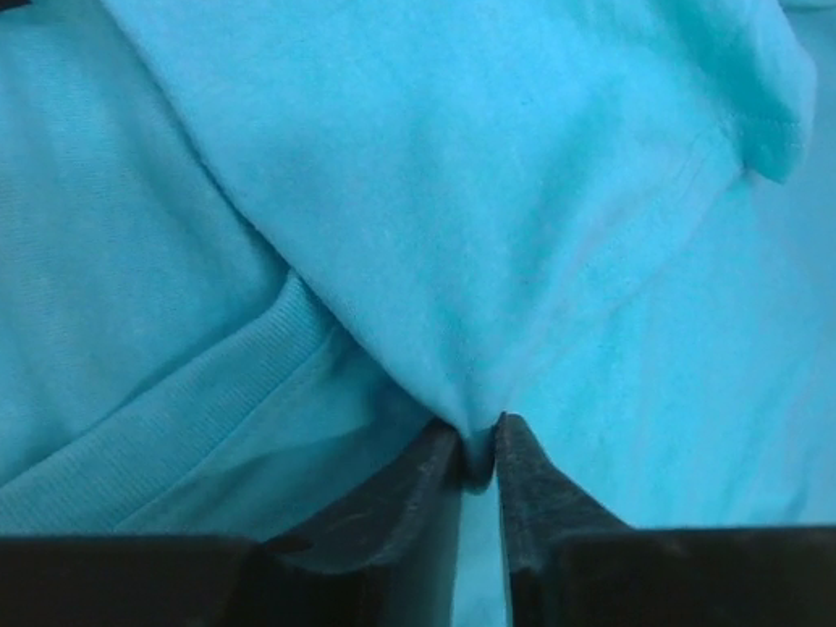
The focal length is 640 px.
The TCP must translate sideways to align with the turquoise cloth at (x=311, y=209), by 3.1 cm left.
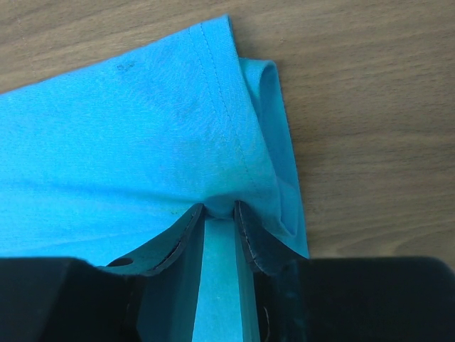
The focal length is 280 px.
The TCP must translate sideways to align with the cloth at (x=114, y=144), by 5.5 cm left.
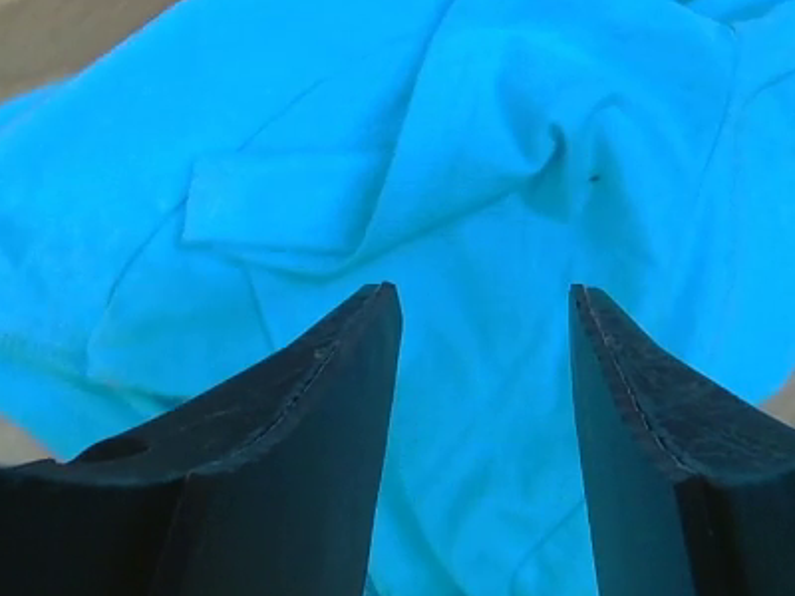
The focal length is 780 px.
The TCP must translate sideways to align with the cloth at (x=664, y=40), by 5.2 cm right.
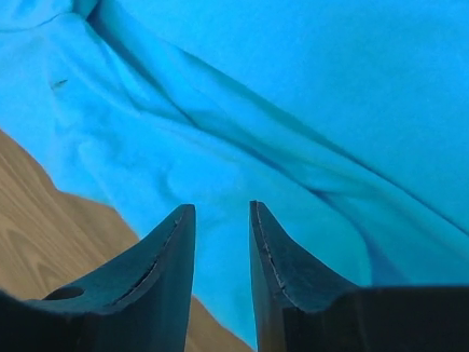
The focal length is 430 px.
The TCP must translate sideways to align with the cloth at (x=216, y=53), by 0.4 cm left.
